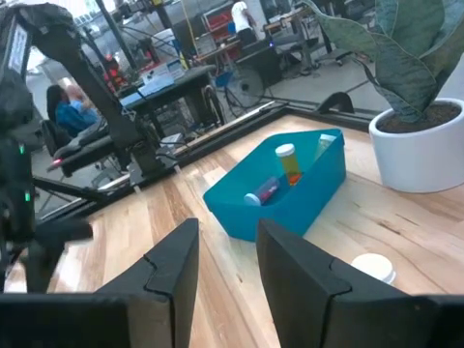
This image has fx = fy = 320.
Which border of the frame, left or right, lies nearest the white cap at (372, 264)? right
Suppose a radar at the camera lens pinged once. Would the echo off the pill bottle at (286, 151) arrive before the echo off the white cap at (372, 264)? no
